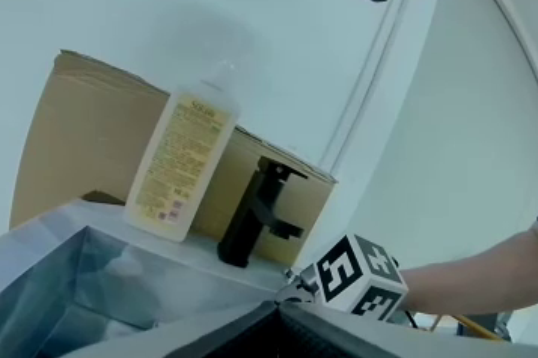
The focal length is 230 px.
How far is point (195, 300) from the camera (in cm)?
29.5
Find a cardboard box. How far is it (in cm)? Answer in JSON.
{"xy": [79, 140], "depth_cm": 33.5}
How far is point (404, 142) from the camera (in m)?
0.727
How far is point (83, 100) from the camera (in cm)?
32.4
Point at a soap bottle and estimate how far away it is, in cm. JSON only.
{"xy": [183, 163], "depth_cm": 29.0}
